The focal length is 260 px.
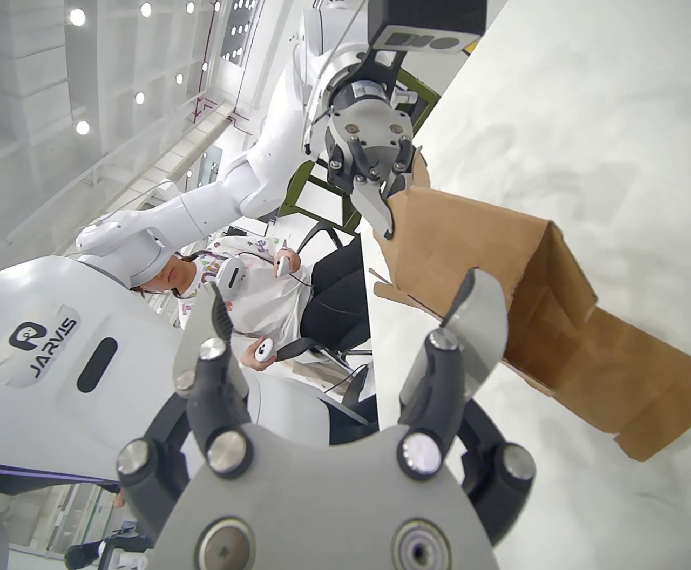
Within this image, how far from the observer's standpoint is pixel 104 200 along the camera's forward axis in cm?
436.0

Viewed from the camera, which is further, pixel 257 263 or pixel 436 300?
pixel 257 263

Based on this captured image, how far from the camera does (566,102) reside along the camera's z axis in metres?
0.271

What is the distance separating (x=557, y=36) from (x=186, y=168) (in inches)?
258.69

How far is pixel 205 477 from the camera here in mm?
54

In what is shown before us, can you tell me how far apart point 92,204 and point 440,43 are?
235.88 inches

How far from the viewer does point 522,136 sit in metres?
0.316

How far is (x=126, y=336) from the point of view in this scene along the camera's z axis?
1.115ft

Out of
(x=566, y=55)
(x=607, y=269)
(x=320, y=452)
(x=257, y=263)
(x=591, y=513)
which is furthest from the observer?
(x=257, y=263)

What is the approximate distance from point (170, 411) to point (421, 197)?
0.541ft

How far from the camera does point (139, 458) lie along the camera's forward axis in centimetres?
6.2

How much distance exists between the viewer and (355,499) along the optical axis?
0.053m

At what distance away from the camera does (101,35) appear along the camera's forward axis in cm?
332.5

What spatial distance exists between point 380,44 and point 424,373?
0.194 metres

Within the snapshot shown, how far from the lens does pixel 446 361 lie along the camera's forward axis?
77mm

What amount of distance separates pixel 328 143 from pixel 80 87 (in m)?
5.716

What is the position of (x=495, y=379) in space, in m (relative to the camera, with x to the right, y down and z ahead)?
(0.161, 0.117, 0.261)

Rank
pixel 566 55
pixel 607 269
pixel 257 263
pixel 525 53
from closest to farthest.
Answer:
pixel 607 269, pixel 566 55, pixel 525 53, pixel 257 263

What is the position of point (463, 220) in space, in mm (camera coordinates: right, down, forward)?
(71, -28, 149)

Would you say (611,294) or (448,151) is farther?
(448,151)

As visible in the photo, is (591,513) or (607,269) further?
(607,269)

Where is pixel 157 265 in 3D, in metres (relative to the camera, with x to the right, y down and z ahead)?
(-0.373, -0.005, 0.507)

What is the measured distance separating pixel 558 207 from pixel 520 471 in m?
0.282
